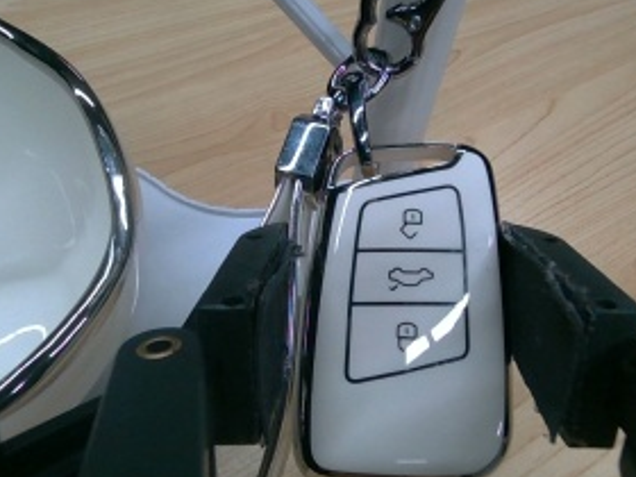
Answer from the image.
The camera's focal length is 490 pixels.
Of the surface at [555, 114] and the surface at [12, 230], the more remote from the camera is the surface at [555, 114].
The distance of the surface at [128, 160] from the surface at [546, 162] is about 20 cm.
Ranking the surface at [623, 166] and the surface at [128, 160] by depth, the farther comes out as the surface at [623, 166].
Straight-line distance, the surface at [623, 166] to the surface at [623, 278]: 7 cm.
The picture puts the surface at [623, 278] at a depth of 20 cm.
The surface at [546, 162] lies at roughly 24 cm from the camera.
